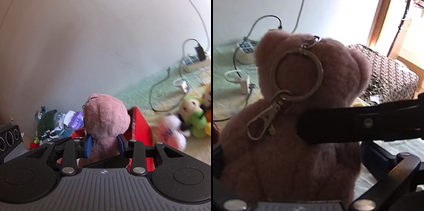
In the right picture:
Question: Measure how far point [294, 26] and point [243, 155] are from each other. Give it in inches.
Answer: approx 35.0 inches

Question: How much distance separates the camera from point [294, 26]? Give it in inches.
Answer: Roughly 36.1 inches.

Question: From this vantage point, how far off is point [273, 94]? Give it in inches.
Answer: Looks like 4.5 inches.

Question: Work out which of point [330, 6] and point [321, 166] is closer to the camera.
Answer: Going with point [321, 166].

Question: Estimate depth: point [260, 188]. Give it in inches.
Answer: Approximately 4.2 inches.

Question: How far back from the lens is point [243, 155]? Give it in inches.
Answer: That's 4.4 inches.

